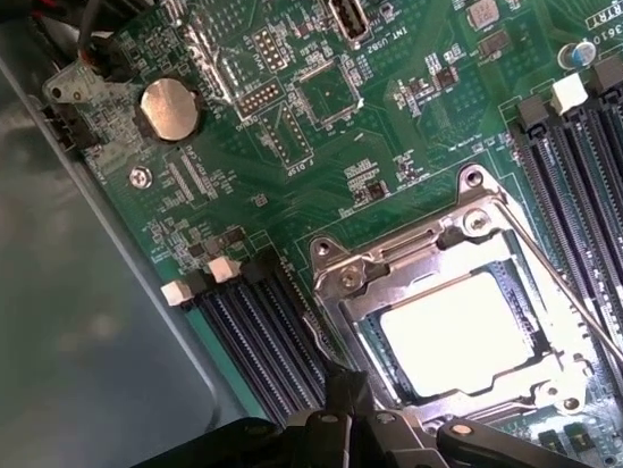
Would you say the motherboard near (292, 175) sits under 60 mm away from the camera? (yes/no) No
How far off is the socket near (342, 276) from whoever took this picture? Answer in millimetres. About 157 mm
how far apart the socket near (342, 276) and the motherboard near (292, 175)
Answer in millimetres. About 39 mm
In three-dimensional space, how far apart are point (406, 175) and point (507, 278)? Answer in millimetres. About 49 mm
